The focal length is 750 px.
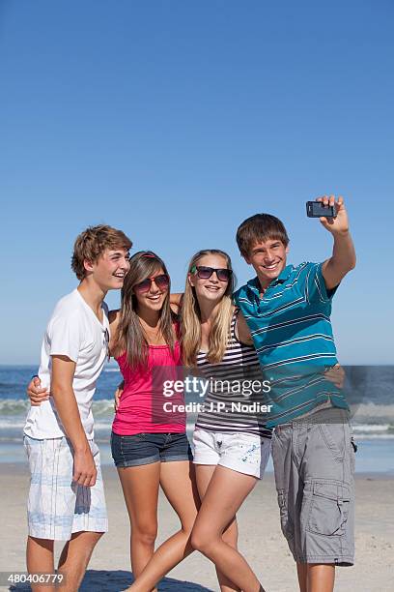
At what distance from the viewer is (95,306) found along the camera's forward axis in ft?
12.8

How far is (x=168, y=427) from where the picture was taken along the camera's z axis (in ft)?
13.5

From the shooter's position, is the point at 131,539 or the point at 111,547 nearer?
the point at 131,539

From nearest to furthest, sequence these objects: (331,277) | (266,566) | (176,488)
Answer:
1. (331,277)
2. (176,488)
3. (266,566)

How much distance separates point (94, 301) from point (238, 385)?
0.88m

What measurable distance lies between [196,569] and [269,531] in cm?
152

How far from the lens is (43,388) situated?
378 cm

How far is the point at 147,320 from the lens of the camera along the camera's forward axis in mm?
4258

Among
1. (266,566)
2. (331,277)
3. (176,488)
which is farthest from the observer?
(266,566)

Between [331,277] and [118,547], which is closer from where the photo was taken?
[331,277]

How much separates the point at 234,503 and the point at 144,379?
2.70 ft

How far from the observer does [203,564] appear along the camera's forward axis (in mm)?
5711

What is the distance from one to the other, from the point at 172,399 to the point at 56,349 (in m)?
0.79

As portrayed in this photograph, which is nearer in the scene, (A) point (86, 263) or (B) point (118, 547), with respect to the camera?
(A) point (86, 263)

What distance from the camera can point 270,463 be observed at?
11250mm

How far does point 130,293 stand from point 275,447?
117 cm

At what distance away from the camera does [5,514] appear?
7.76 meters

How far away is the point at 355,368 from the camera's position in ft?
16.2

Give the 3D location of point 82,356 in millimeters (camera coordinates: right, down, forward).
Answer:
(-572, 302, 3748)

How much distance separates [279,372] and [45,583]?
1589mm

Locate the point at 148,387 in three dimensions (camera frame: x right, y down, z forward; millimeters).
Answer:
(-268, 502, 4121)

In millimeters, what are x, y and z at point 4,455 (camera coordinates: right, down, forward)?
(-3378, 2785, 13141)

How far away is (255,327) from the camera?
3713mm
